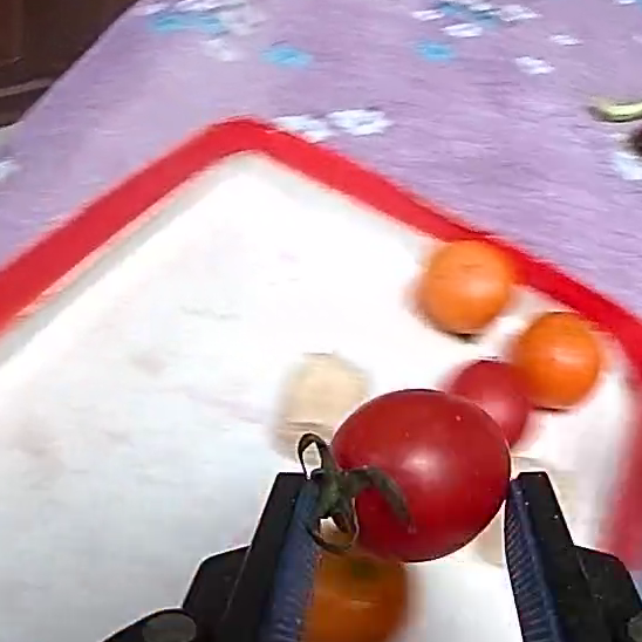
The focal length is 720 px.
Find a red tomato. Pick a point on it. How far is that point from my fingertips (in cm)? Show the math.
Where the fingertips would meet: pixel (408, 496), depth: about 13.1 cm
Red tomato: pixel (442, 451), depth: about 11.1 cm
Forward = object depth - fingertip depth = 11.1 - 13.1 = -2.0 cm
Right of the fingertips: about 0.5 cm
Down from the fingertips: about -1.2 cm
Distance = sqrt(forward^2 + right^2 + down^2) = sqrt((-2.0)^2 + 0.5^2 + (-1.2)^2) = 2.4 cm
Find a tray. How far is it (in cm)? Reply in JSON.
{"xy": [32, 478], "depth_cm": 18.2}
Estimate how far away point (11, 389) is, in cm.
19.9
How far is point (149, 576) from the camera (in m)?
0.174
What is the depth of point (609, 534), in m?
0.216
